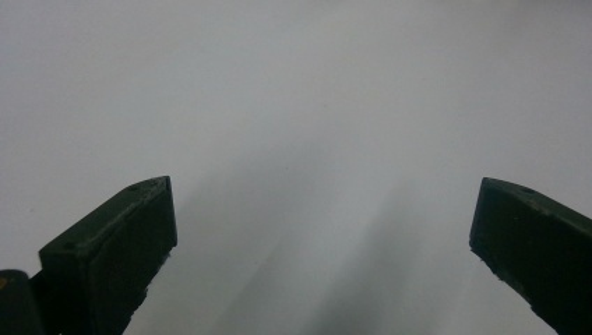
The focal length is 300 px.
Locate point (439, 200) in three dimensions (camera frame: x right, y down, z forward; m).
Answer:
(0.075, 0.017, 0.159)

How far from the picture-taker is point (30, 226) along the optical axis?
5.92 inches

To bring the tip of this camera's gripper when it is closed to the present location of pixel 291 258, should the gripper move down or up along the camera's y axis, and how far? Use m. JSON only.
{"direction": "down", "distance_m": 0.036}

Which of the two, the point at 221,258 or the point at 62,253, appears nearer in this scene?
the point at 62,253

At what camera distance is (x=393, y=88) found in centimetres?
20.2

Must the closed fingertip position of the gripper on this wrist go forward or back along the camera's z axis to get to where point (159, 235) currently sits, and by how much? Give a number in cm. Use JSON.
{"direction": "back", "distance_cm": 3.3}

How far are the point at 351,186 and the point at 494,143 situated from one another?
0.094 metres

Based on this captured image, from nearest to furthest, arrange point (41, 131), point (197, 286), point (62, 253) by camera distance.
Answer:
1. point (62, 253)
2. point (197, 286)
3. point (41, 131)

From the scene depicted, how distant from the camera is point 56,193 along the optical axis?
0.524ft

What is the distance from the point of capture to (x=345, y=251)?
145mm

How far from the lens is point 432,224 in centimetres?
15.2

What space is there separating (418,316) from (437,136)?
103 millimetres

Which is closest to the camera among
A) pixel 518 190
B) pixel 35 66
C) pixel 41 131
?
pixel 518 190

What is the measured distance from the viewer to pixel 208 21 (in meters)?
0.241

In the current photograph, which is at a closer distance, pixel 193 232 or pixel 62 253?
pixel 62 253

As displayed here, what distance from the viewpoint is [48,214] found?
6.05 inches

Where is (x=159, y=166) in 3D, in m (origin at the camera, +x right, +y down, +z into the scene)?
(-0.076, -0.001, 0.169)

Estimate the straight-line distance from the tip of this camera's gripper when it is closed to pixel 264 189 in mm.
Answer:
55

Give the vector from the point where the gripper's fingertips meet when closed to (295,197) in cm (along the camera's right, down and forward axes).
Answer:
(-1.0, 0.8, 4.6)

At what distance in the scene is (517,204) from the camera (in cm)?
7.5

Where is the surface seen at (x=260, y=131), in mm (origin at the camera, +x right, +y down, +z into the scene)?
(-21, -21, 182)

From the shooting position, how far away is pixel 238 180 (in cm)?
16.4

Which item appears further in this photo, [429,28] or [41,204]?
[429,28]

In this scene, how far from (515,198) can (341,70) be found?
0.515 feet

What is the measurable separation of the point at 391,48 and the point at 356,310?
183 mm

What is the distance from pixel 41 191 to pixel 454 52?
0.279 m

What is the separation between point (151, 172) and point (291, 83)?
10.4 centimetres
